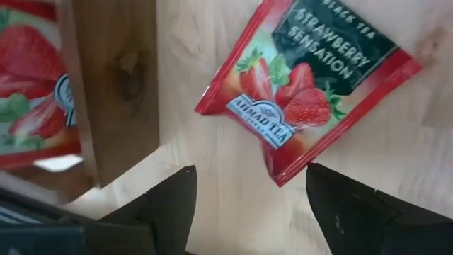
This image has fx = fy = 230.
Is it a move to the right to line the TCP up with the red strawberry tea sachet near (311, 84)? Write 1 for yes and 0 for no.
1
Compute the distance along the gripper's forward axis from the finger tips to the red strawberry tea sachet near (311, 84). Reply in plain English.
Counting only the direction the gripper points, the red strawberry tea sachet near (311, 84) is ahead of the jaw tips by 0.6 cm.
Going by the picture from the wrist, should the gripper shift up or shift down to point at the red strawberry tea sachet near (311, 84)? Reply in plain English.
For the jaws to point directly at the red strawberry tea sachet near (311, 84), the camera frame direction is up.
